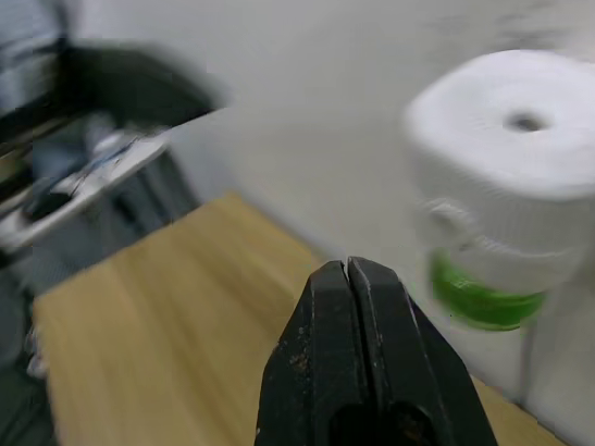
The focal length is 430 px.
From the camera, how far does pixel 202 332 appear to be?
41.9 cm

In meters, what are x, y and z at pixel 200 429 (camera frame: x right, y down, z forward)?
(-0.077, 0.164, 0.336)

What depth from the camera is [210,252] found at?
1.713 feet

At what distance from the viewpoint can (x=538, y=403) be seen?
0.903ft

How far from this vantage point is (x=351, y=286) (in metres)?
0.082

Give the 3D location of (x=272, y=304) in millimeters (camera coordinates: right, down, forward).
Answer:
(-25, 82, 429)

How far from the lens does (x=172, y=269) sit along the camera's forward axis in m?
0.514

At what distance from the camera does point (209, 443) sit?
32.5cm

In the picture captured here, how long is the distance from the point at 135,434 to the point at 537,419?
0.997 feet

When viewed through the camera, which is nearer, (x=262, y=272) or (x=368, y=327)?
(x=368, y=327)

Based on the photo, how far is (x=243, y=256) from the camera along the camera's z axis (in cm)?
50.1

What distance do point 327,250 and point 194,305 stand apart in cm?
15.4

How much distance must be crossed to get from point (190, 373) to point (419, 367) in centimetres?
35.7

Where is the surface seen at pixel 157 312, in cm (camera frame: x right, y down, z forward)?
(-15.0, 9.6, 45.8)

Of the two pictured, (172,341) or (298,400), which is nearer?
(298,400)

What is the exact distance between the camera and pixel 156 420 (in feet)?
1.147

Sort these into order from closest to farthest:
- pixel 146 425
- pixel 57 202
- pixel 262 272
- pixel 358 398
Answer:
pixel 358 398, pixel 146 425, pixel 262 272, pixel 57 202

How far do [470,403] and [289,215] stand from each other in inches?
17.47

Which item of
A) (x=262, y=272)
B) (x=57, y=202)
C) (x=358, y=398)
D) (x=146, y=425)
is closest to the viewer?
(x=358, y=398)

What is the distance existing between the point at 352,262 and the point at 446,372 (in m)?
0.031

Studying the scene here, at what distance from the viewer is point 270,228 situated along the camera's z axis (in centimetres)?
53.5

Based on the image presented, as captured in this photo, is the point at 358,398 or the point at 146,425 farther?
the point at 146,425

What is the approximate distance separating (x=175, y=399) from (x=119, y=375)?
0.236 ft
